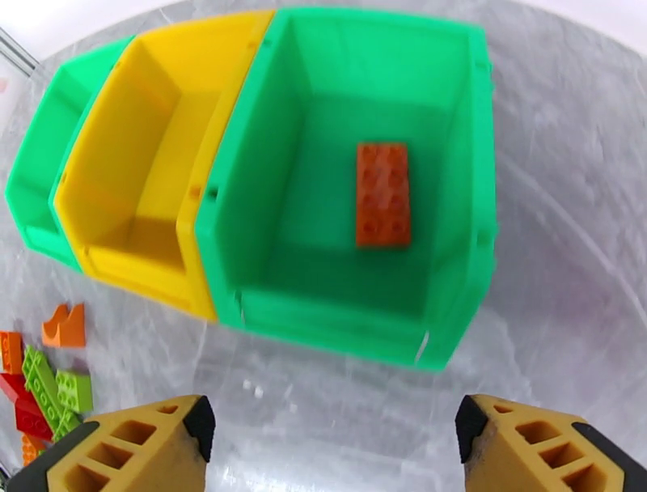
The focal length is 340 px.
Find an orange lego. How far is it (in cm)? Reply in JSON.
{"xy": [382, 224], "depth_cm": 19.3}
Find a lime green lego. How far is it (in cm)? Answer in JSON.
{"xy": [75, 388], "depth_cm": 19.4}
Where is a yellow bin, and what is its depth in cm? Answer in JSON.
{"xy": [131, 188], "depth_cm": 22.0}
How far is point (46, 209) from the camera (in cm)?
23.2
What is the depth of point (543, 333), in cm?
17.7
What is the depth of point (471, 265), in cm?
11.9
